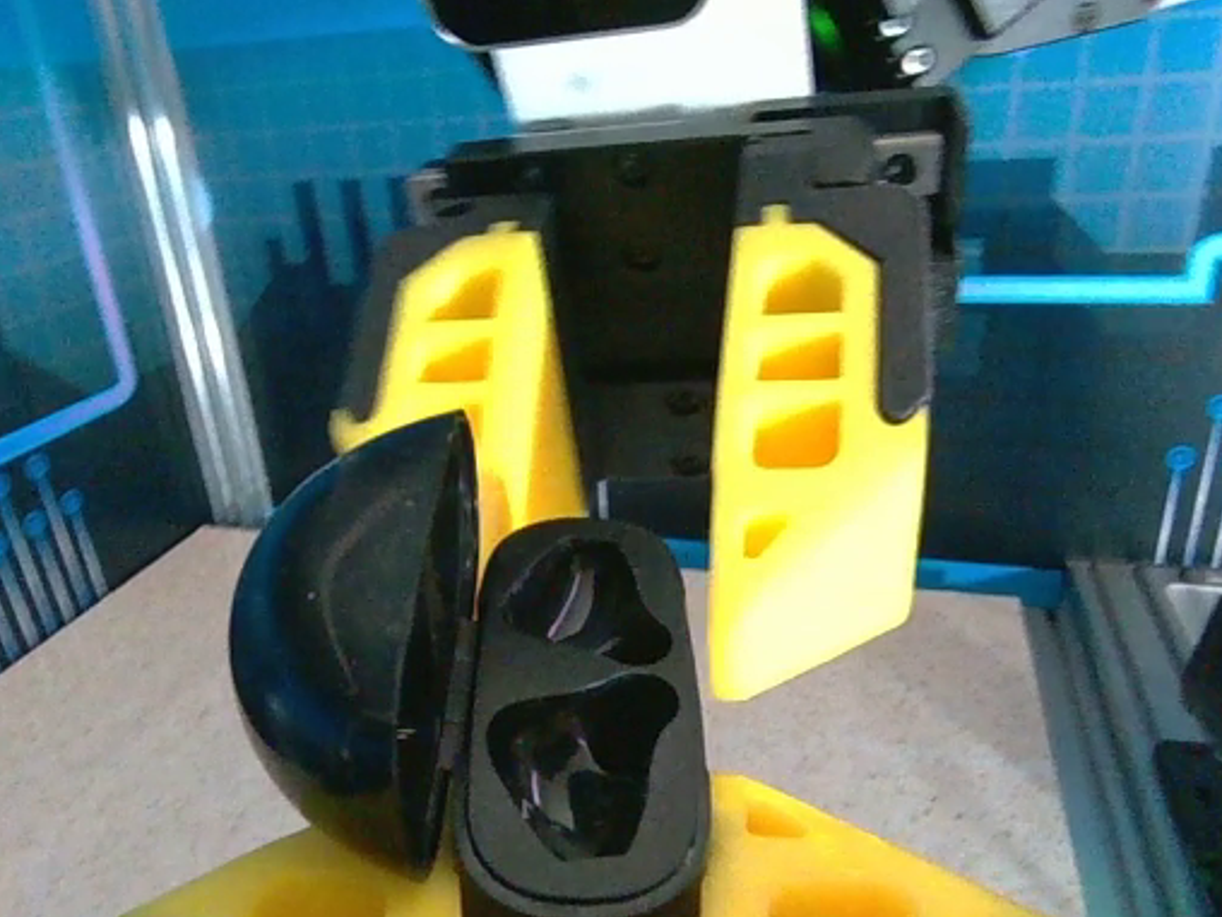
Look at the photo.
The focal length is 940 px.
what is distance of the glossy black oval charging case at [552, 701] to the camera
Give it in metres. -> Looks like 0.08m.
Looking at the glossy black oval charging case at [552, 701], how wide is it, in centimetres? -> It's about 4cm across.
